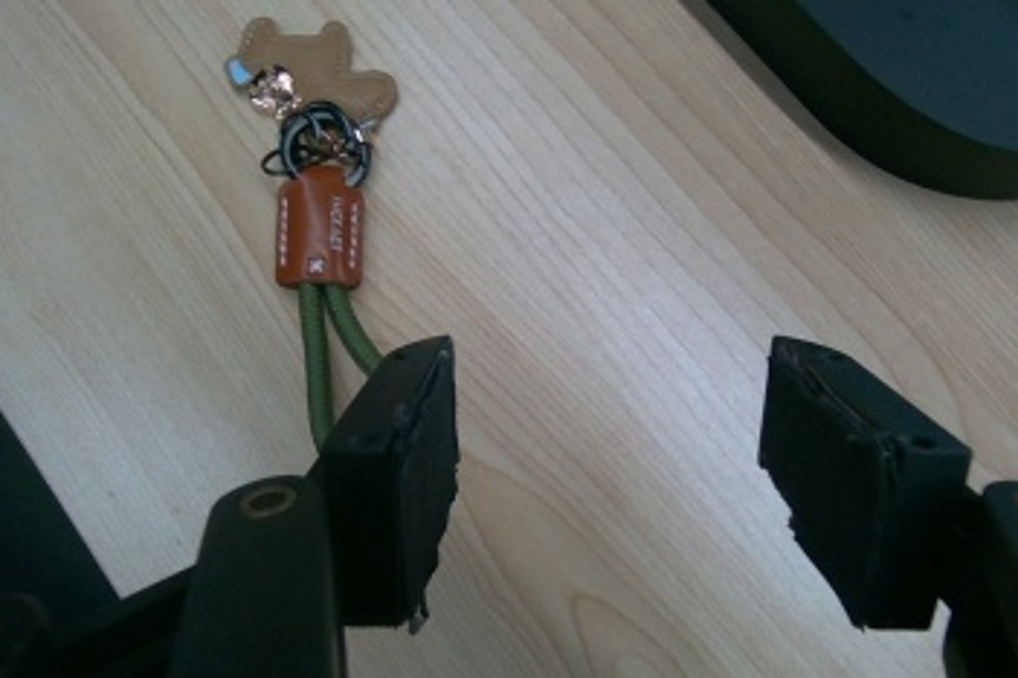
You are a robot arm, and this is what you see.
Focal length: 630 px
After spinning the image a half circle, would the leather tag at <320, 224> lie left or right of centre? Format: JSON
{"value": "right"}

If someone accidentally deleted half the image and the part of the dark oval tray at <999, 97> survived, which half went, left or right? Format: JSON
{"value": "left"}

